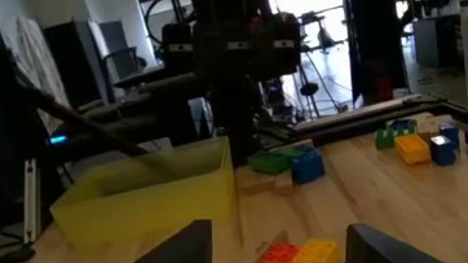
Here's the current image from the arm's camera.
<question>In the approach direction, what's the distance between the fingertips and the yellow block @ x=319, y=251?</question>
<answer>Approx. 0.25 metres</answer>
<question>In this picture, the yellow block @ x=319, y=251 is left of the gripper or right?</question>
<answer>Right</answer>
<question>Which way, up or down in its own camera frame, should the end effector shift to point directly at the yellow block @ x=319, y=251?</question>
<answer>Down</answer>
